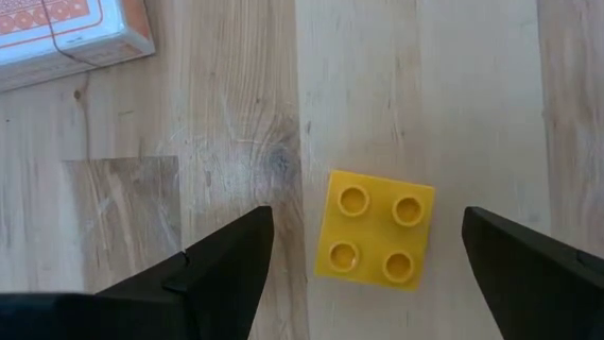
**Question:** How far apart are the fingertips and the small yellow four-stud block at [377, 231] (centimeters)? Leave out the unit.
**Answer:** 0.8

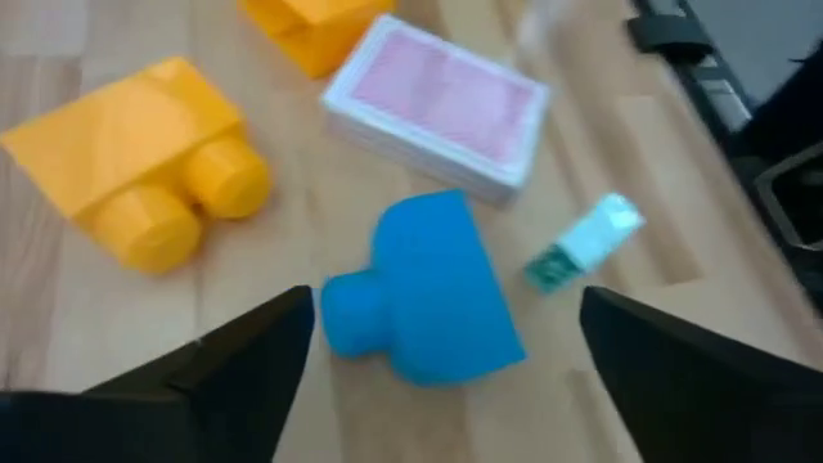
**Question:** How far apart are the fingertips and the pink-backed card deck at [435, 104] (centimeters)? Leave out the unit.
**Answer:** 10.8

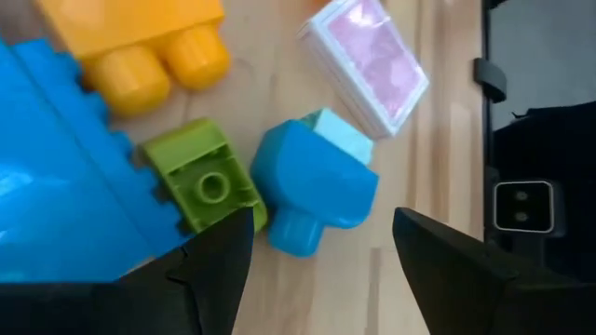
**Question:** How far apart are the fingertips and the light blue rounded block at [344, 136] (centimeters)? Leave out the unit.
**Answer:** 6.5

